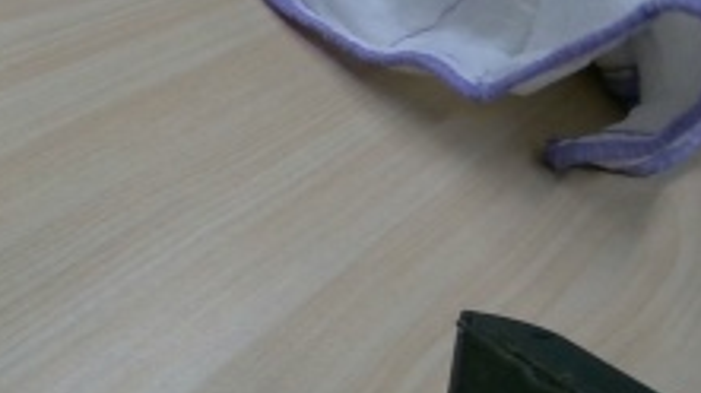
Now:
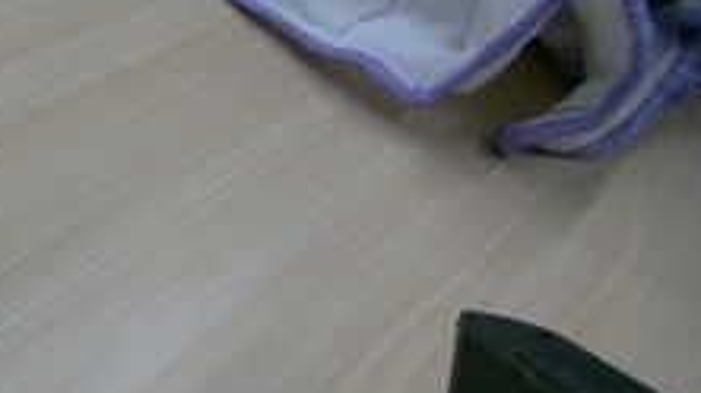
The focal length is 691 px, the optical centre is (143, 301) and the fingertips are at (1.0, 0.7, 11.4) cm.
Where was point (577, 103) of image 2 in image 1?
[634, 126]
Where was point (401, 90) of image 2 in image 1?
[459, 83]
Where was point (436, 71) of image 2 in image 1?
[496, 68]
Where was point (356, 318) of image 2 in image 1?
[405, 329]
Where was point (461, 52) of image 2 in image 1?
[520, 55]
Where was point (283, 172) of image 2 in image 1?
[333, 183]
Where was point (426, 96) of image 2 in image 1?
[486, 91]
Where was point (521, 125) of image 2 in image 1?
[575, 140]
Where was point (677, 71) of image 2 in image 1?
out of view
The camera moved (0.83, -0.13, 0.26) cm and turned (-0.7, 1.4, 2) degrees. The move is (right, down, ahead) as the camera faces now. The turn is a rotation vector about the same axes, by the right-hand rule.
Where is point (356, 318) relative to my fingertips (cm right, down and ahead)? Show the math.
In image 1: (405, 329)
Lens distortion: small
With the camera's turn undone = (405, 329) rotated by (0.7, -1.4, -2) degrees = (386, 312)
Parallax in x = 386 − 356 = 30 px
Pixels from centre = 386 − 143 = 243 px
Depth = (focal length × move right − pixels from centre × move ahead) ÷ parallax = (691 × 0.83 − 243 × 0.26) ÷ 30 = (573.53 − 63.18) ÷ 30 = 510.35 ÷ 30 = 17.0 cm
Right of the camera = (x − centre x) × depth ÷ focal length = (356 − 143) × 17.0 ÷ 691 = 5.2 cm
Down from the camera = (y − centre y) × depth ÷ focal length = (318 − 301) × 17.0 ÷ 691 = 0.4 cm
From the fingertips = (right, down, depth) − fingertips = (5.2, 0.4, 17.0) − (1.0, 0.7, 11.4) = (4.2, -0.3, 5.6) cm
If I closed now, would that point be between the fingertips? no
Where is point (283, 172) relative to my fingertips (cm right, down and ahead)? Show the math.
In image 1: (333, 183)
Lens distortion: small
With the camera's turn undone = (333, 183) rotated by (0.7, -1.4, -2) degrees = (311, 169)
Parallax in x = 311 − 283 = 28 px
Pixels from centre = 311 − 143 = 168 px
Depth = (focal length × move right − pixels from centre × move ahead) ÷ parallax = (691 × 0.83 − 168 × 0.26) ÷ 28 = (573.53 − 43.68) ÷ 28 = 529.85 ÷ 28 = 18.9 cm
Right of the camera = (x − centre x) × depth ÷ focal length = (283 − 143) × 18.9 ÷ 691 = 3.8 cm
Down from the camera = (y − centre y) × depth ÷ focal length = (172 − 301) × 18.9 ÷ 691 = -3.5 cm
From the fingertips = (right, down, depth) − fingertips = (3.8, -3.5, 18.9) − (1.0, 0.7, 11.4) = (2.8, -4.2, 7.5) cm
If I closed now, would that point be between the fingertips? no
